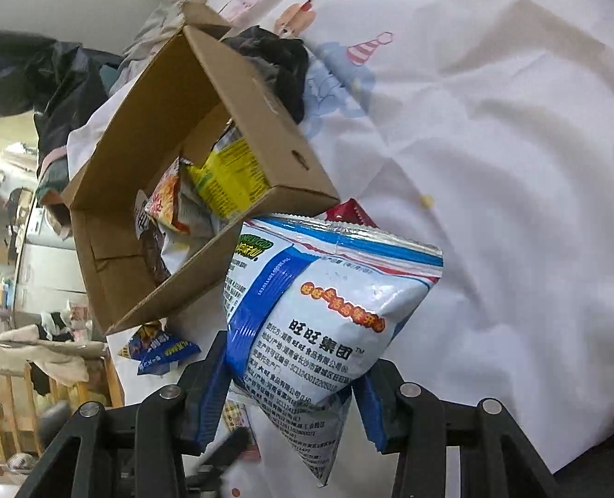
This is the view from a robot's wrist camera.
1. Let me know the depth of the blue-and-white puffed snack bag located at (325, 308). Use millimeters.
81 millimeters, roughly.
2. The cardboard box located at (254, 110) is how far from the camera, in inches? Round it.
About 7 inches from the camera.
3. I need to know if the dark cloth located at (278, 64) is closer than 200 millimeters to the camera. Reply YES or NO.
NO
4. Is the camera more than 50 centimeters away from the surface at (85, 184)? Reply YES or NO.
NO
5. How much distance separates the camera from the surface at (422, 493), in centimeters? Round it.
Around 4 centimeters.
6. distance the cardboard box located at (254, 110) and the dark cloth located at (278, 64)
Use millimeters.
Around 140 millimeters.
